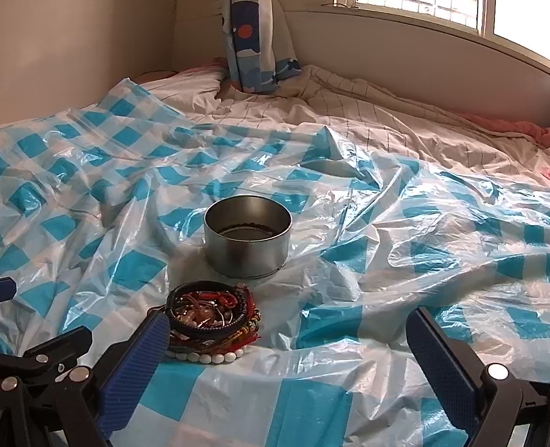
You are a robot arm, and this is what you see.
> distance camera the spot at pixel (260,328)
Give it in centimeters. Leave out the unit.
24.9
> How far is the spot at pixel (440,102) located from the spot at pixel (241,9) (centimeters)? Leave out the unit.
84.7
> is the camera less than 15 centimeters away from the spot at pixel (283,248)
No.
